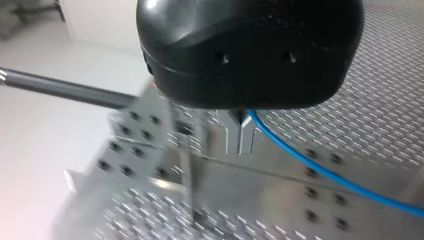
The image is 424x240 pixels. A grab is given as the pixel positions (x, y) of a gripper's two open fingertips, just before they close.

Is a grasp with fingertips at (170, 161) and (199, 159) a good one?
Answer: Yes

